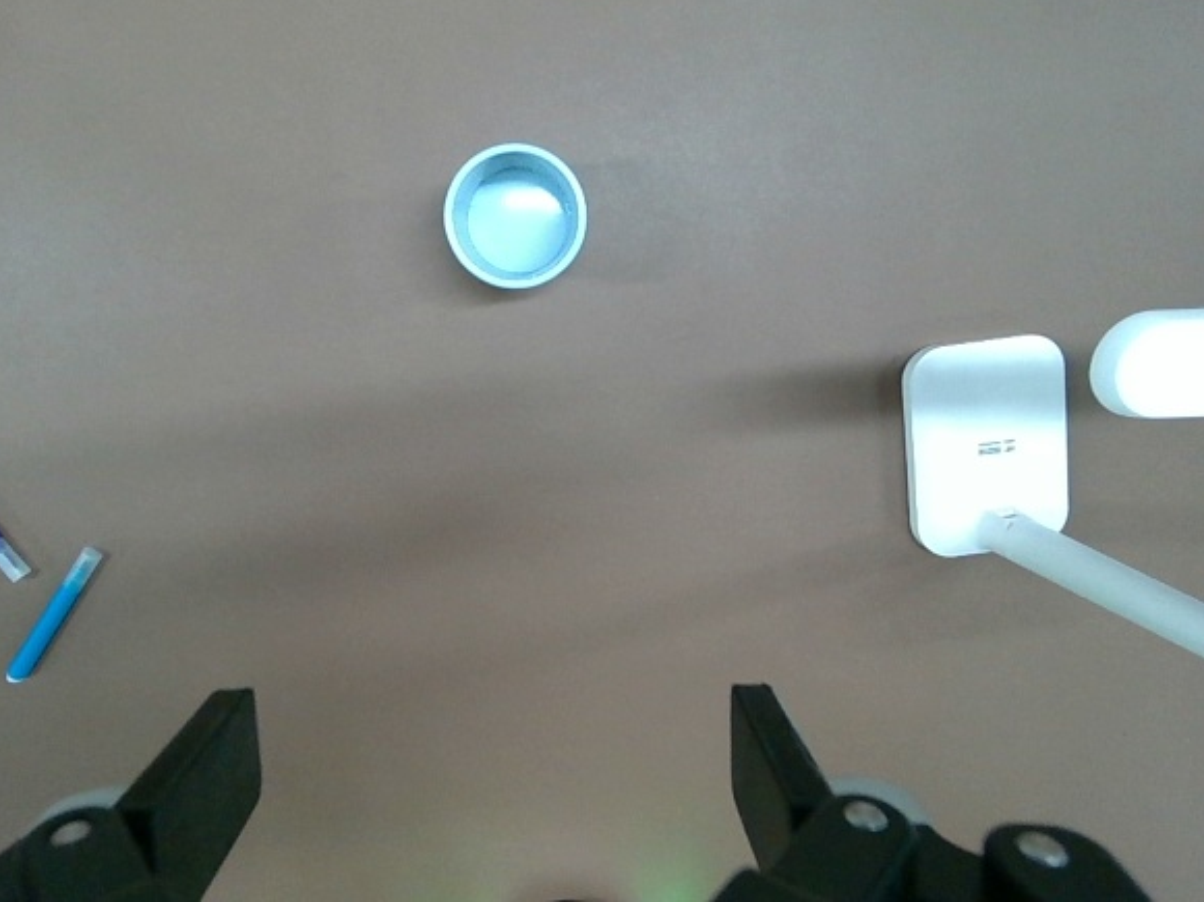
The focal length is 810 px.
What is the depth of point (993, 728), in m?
0.67
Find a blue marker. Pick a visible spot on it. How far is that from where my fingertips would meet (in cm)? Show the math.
Where the fingertips would meet: at (494, 699), depth: about 16.4 cm
Blue marker: at (48, 627), depth: about 64.5 cm
Forward = object depth - fingertip depth = 64.5 - 16.4 = 48.1 cm
Right of the fingertips: about -39.4 cm
Down from the fingertips: about 11.8 cm
Distance = sqrt(forward^2 + right^2 + down^2) = sqrt(48.1^2 + (-39.4)^2 + 11.8^2) = 63.3 cm
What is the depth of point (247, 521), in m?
0.64
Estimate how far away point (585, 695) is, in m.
0.67
